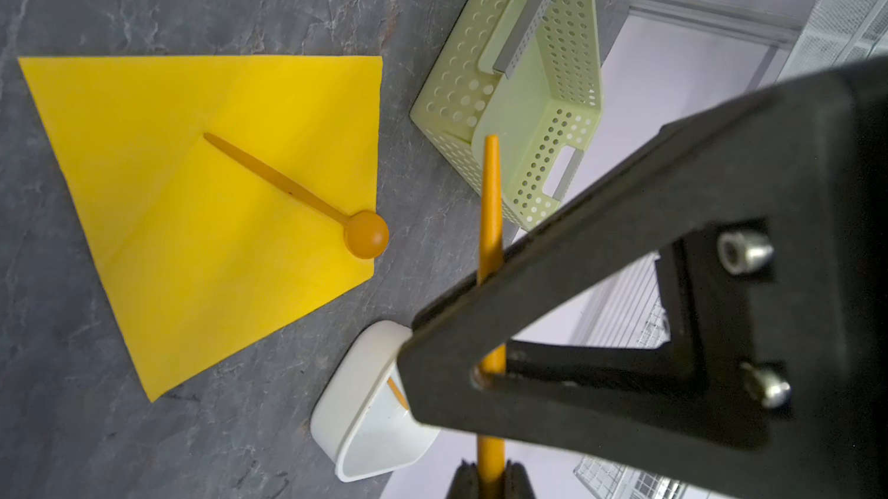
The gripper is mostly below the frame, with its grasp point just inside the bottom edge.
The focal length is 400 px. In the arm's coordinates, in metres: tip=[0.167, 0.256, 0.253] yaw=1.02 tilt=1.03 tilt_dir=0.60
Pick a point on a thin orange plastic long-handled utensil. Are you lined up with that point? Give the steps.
Thin orange plastic long-handled utensil: at (490, 447)
Spot straight below the gripper: (47, 154)
Gap right in the picture ≈ 0.004 m
Gap up in the picture ≈ 0.014 m (measured in the arm's xy plane; from this camera angle, the point appears below the landing spot)
Picture right, in the arm's axes = (cos(yaw), sin(yaw)) = (cos(1.02), sin(1.02)) = (0.523, 0.852)
Picture up, in the arm's axes = (-sin(yaw), cos(yaw)) = (-0.852, 0.523)
Move = gap right × picture right + gap up × picture up = 0.004 × (0.523, 0.852) + 0.014 × (-0.852, 0.523) = (-0.010, 0.011) m
Goal = tip + move = (0.167, 0.256) + (-0.010, 0.011) = (0.157, 0.267) m
Distance to move = √((-0.010)² + 0.011²) = 0.015 m
Lined up (within 0.02 m)? 0.015 < 0.02, so yes
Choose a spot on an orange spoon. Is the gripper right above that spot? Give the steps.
Orange spoon: at (365, 227)
Spot straight below the gripper: (47, 154)
Gap right in the picture ≈ 0.141 m
Gap up in the picture ≈ -0.142 m
Picture right, in the arm's axes = (cos(yaw), sin(yaw)) = (cos(1.02), sin(1.02)) = (0.523, 0.852)
Picture up, in the arm's axes = (-sin(yaw), cos(yaw)) = (-0.852, 0.523)
Move = gap right × picture right + gap up × picture up = 0.141 × (0.523, 0.852) + (-0.142) × (-0.852, 0.523) = (0.195, 0.046) m
Goal = tip + move = (0.167, 0.256) + (0.195, 0.046) = (0.362, 0.302) m
Distance to move = √(0.195² + 0.046²) = 0.200 m
Lined up (within 0.02 m)? 0.200 ≥ 0.02, so no
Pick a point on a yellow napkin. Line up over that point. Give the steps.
Yellow napkin: at (216, 259)
Spot straight below the gripper: (47, 154)
Gap right in the picture ≈ 0.032 m
Gap up in the picture ≈ -0.094 m
Picture right, in the arm's axes = (cos(yaw), sin(yaw)) = (cos(1.02), sin(1.02)) = (0.523, 0.852)
Picture up, in the arm's axes = (-sin(yaw), cos(yaw)) = (-0.852, 0.523)
Move = gap right × picture right + gap up × picture up = 0.032 × (0.523, 0.852) + (-0.094) × (-0.852, 0.523) = (0.097, -0.022) m
Goal = tip + move = (0.167, 0.256) + (0.097, -0.022) = (0.264, 0.234) m
Distance to move = √(0.097² + (-0.022)²) = 0.099 m
Lined up already (within 0.02 m)? 0.099 ≥ 0.02, so no
